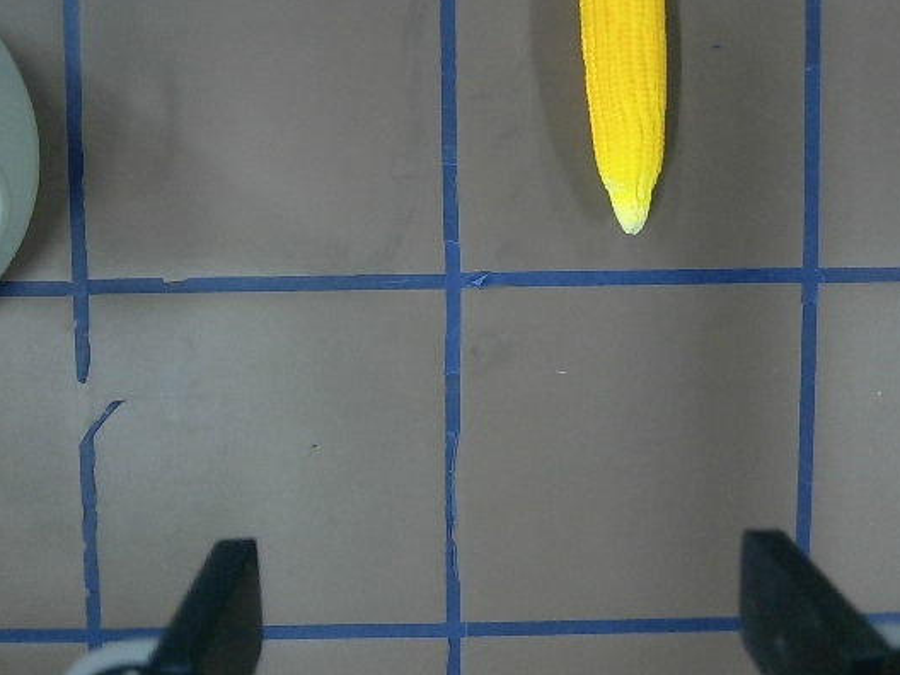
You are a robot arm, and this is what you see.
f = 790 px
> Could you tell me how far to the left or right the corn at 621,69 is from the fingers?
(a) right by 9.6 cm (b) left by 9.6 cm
a
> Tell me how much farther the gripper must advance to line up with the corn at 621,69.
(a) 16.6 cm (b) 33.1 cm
b
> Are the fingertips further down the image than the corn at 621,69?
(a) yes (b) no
a
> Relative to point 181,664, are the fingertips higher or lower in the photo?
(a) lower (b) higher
b
